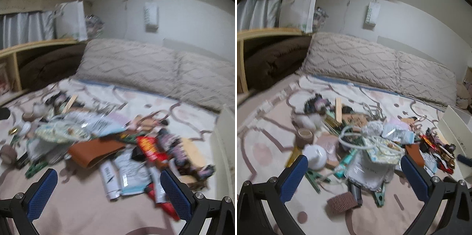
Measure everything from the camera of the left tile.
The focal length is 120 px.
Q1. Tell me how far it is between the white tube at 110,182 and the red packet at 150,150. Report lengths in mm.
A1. It's about 91mm.

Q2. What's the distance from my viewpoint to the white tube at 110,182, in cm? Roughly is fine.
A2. Estimated at 18cm.

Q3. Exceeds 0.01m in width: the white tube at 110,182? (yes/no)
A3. Yes

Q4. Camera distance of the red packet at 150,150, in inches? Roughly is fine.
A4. Estimated at 8in.

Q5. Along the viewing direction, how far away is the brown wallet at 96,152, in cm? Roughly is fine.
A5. Depth: 19cm.

